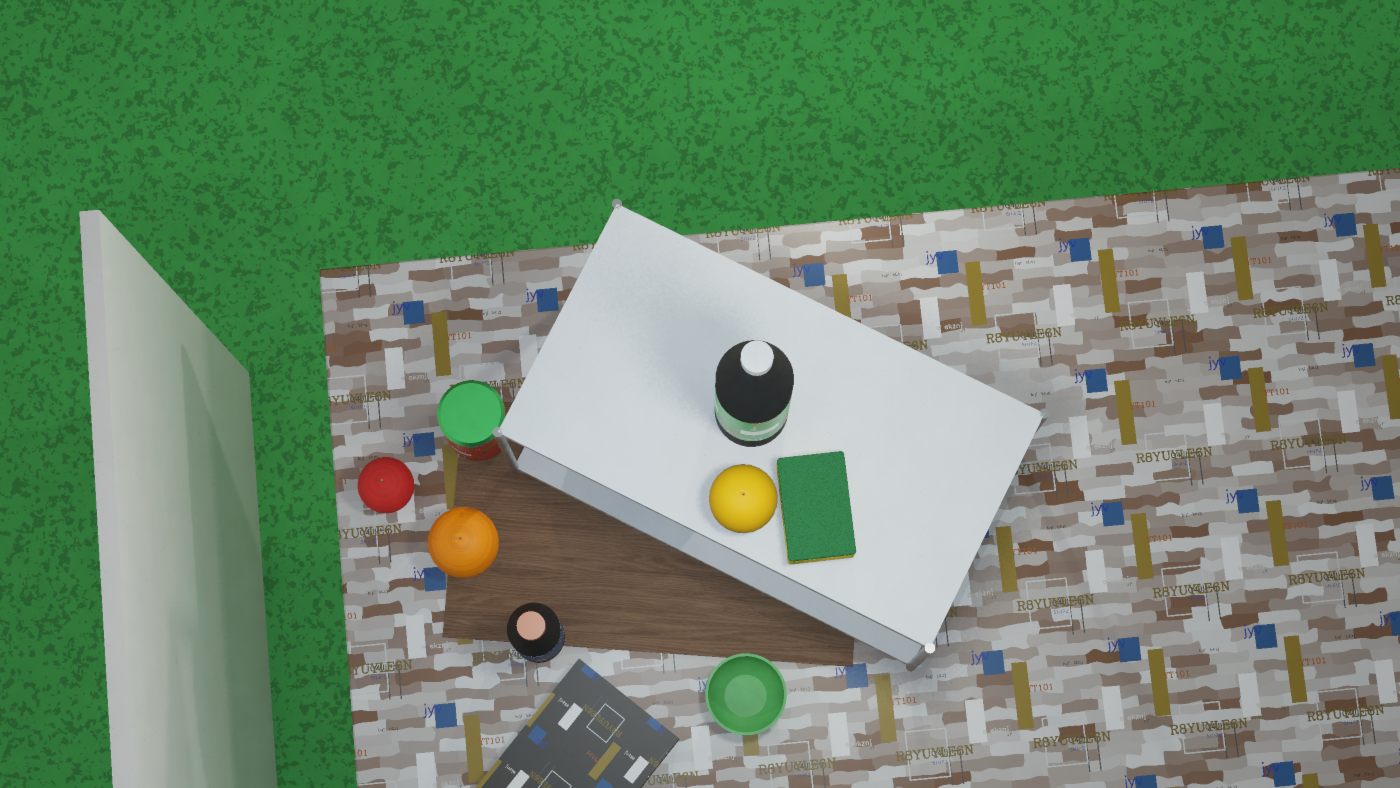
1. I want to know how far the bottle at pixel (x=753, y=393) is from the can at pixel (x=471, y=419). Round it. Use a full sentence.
The straight-line distance between the bottle at pixel (x=753, y=393) and the can at pixel (x=471, y=419) is 0.5 metres.
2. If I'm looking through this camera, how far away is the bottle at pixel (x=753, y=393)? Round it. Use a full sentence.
The bottle at pixel (x=753, y=393) appears at a camera distance of 2.6 metres.
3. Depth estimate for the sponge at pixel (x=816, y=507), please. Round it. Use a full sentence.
Seen from the camera, the sponge at pixel (x=816, y=507) lies at a depth of 2.7 metres.
